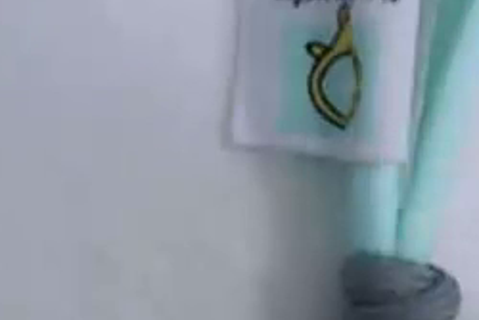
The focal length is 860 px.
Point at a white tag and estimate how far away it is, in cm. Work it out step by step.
Position in the image: (326, 8)
Edge pixels: (238, 38), (414, 47)
Size in the image = √((414 - 238)² + (47 - 38)²) = 176 px
Actual size ≈ 2.6 cm
Distance = focal length × actual size / size in the image = 860 × 2.6 / 176 = 12.7 cm
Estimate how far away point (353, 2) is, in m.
0.13
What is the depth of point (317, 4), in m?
0.13
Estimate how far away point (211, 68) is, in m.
0.13
